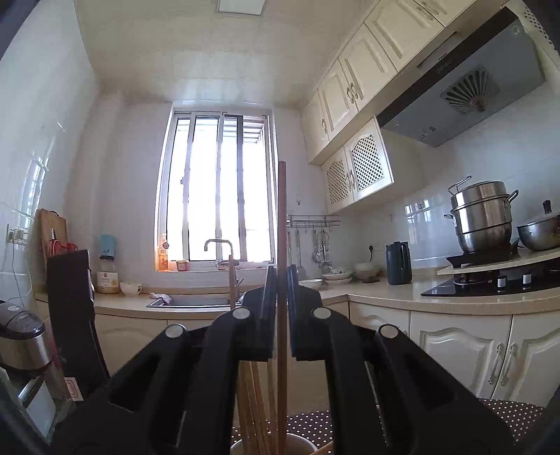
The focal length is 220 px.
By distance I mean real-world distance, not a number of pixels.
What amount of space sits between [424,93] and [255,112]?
1586mm

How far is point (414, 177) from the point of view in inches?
43.14

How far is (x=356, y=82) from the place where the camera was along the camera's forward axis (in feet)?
3.54

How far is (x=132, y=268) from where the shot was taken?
3.872ft

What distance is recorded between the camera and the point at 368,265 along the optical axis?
149.9 centimetres

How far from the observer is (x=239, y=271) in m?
1.42

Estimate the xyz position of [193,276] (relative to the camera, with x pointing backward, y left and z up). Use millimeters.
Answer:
(-1320, 574, -401)

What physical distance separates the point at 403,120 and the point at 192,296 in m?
1.53

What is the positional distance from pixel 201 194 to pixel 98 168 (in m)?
0.85

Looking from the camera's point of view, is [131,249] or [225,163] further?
[225,163]

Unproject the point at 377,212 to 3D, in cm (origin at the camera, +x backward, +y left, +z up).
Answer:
(-158.8, -77.6, 2.5)

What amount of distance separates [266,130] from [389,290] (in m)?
1.66

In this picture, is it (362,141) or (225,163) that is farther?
(225,163)

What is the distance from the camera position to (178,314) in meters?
0.76

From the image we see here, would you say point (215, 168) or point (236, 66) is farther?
point (215, 168)

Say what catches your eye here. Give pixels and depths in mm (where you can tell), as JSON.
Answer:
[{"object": "black kettle", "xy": [397, 263], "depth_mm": 1000}, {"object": "dark polka-dot cloth", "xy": [508, 413]}, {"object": "darker wooden chopstick", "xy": [282, 224]}, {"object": "rice cooker", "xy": [21, 336]}]

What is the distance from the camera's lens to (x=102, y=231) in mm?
1137

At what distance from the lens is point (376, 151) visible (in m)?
1.15
